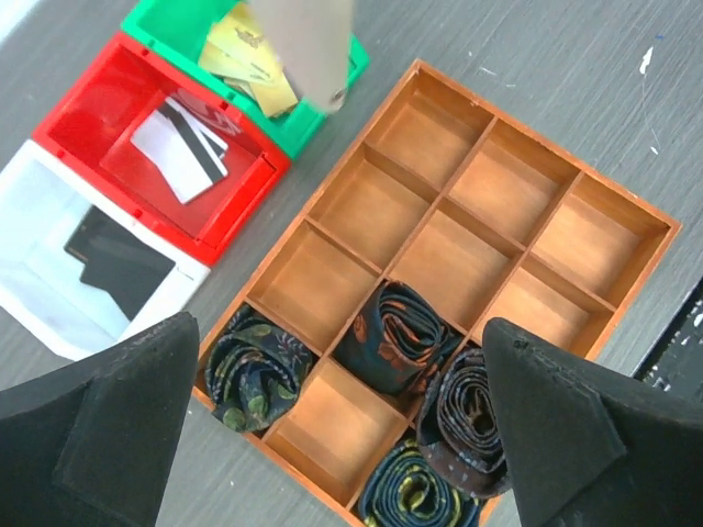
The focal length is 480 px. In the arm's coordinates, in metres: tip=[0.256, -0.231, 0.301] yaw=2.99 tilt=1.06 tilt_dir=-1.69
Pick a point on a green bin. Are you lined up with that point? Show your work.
Green bin: pixel (167, 22)
Spot straight below the gripper: (365, 343)
Error right in the image ~ -0.177 m
Error up in the image ~ 0.290 m
Image right, in the arm's axes = (cos(yaw), sin(yaw)) = (cos(2.99), sin(2.99)) = (-0.989, 0.151)
Image up, in the arm's axes = (-sin(yaw), cos(yaw)) = (-0.151, -0.989)
Move = error right * image right + error up * image up = -0.177 * (-0.989, 0.151) + 0.290 * (-0.151, -0.989) = (0.131, -0.314) m
Target = tip + move = (0.256, -0.231) + (0.131, -0.314) = (0.387, -0.545) m
Length of the move = sqrt(0.131**2 + (-0.314)**2) = 0.340 m
Lined up (within 0.02 m)? 0.340 >= 0.02, so no
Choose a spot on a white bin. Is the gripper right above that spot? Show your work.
White bin: pixel (2, 246)
Spot straight below the gripper: (365, 343)
Error right in the image ~ -0.330 m
Error up in the image ~ 0.089 m
Image right, in the arm's axes = (cos(yaw), sin(yaw)) = (cos(2.99), sin(2.99)) = (-0.989, 0.151)
Image up, in the arm's axes = (-sin(yaw), cos(yaw)) = (-0.151, -0.989)
Move = error right * image right + error up * image up = -0.330 * (-0.989, 0.151) + 0.089 * (-0.151, -0.989) = (0.313, -0.138) m
Target = tip + move = (0.256, -0.231) + (0.313, -0.138) = (0.569, -0.369) m
Length of the move = sqrt(0.313**2 + (-0.138)**2) = 0.342 m
Lined up (within 0.02 m)? 0.342 >= 0.02, so no
